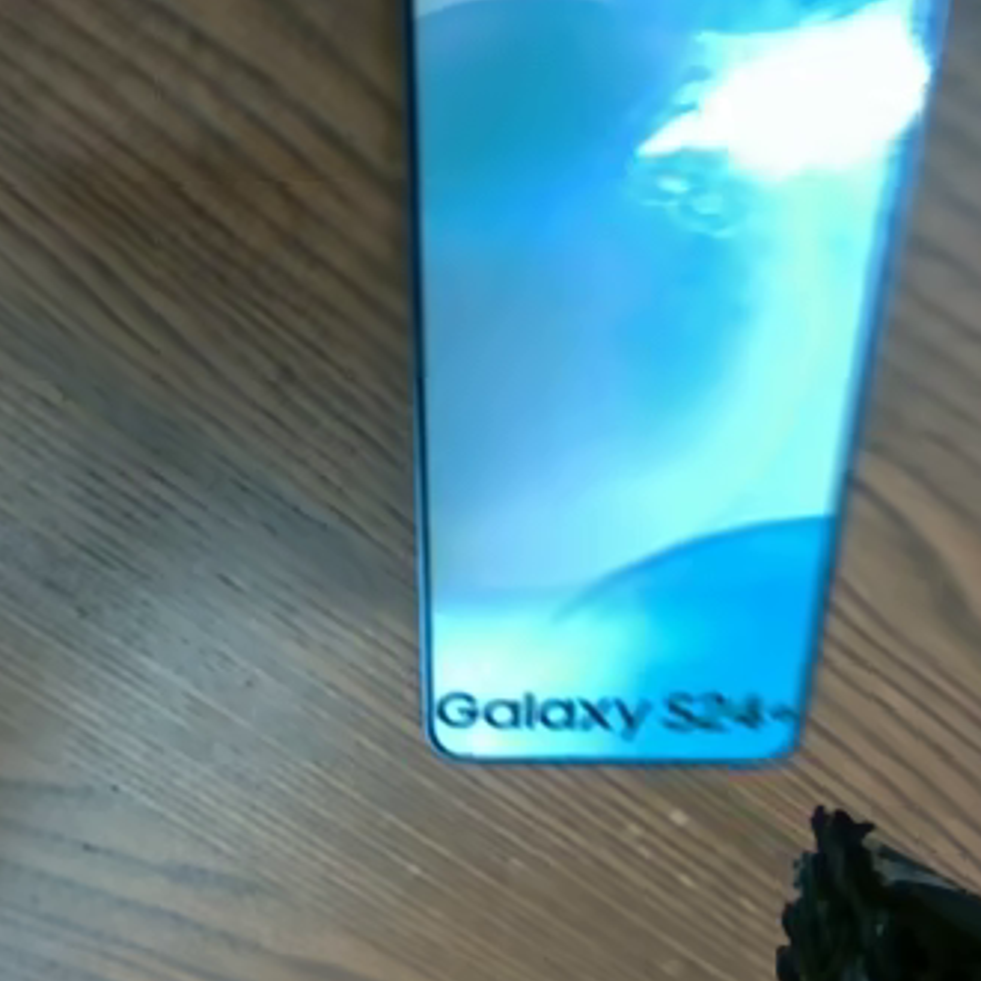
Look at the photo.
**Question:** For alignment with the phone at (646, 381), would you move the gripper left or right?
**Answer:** right

